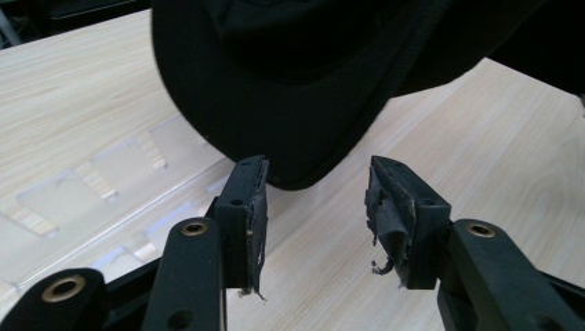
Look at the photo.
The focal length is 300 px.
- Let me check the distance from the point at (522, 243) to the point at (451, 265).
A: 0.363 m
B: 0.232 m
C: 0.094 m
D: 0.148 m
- B
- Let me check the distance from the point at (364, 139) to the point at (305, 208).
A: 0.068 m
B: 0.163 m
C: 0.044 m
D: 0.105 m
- D
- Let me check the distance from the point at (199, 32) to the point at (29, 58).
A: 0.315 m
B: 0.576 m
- A
